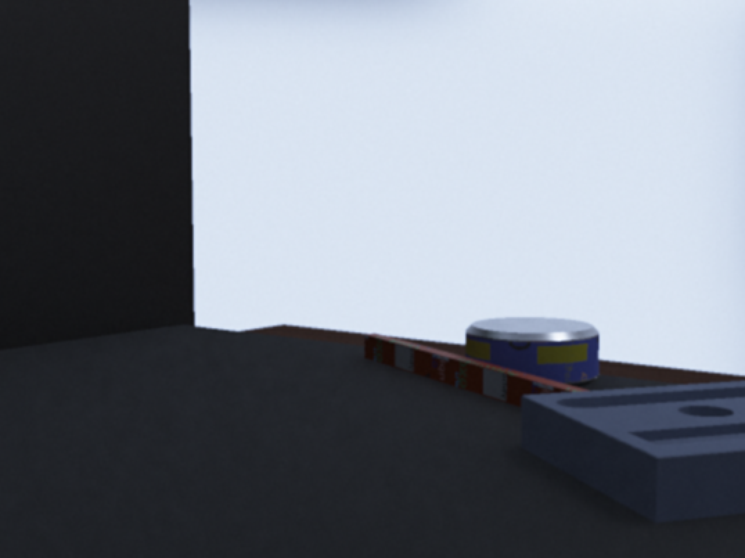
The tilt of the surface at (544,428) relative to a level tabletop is 90 deg.
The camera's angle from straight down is 85 deg.
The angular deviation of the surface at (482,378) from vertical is 0 deg.
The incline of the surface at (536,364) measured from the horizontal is 90 deg.
